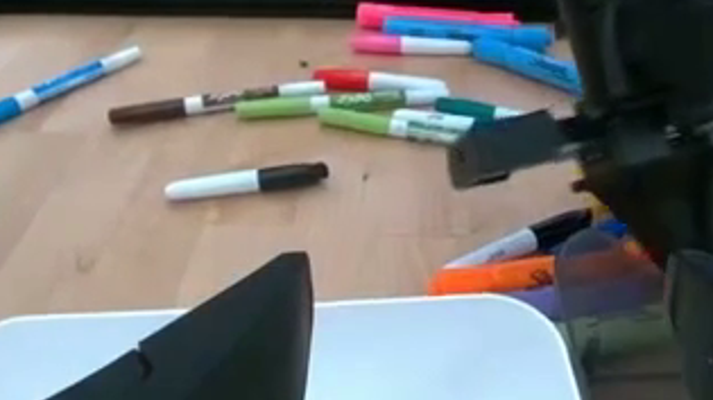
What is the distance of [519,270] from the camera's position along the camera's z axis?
341mm

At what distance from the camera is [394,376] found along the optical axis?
25.9cm

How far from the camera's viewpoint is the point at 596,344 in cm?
30.0

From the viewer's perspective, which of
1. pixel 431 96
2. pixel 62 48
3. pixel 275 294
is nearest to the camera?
pixel 275 294

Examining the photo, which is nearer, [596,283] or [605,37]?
[605,37]

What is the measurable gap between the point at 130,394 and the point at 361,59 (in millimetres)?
462

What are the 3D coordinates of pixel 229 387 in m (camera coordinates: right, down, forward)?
(-0.012, 0.019, 0.076)

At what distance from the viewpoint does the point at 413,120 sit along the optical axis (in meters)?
0.438

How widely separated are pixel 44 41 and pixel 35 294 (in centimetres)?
26.3

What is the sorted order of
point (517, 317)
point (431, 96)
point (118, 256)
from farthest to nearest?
point (431, 96), point (118, 256), point (517, 317)

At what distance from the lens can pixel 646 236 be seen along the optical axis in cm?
30.5

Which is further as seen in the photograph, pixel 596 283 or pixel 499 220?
pixel 499 220

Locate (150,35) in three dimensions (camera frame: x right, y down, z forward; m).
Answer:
(-0.153, -0.124, 0.555)

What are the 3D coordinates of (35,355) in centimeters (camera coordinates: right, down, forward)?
(-10.4, 5.1, 25.2)

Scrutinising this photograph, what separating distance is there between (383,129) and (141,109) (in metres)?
0.153

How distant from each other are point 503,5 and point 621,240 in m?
0.263

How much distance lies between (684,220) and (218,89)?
314 millimetres

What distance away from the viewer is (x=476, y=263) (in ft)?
1.161

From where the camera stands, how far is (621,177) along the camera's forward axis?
0.961 ft

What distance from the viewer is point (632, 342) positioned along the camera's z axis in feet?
0.981

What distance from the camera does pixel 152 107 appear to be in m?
0.469

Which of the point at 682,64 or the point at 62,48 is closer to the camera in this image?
the point at 682,64

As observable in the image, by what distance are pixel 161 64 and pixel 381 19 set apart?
159mm
